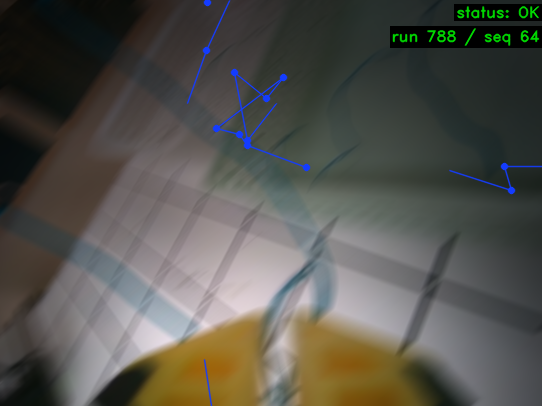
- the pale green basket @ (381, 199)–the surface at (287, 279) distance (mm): 143
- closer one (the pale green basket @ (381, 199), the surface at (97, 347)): pale green basket @ (381, 199)
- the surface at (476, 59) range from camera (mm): 284
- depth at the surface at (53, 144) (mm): 639
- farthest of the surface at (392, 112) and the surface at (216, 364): surface at (392, 112)
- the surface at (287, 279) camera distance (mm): 301
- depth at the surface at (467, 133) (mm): 254
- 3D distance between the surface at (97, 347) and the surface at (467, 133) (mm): 480
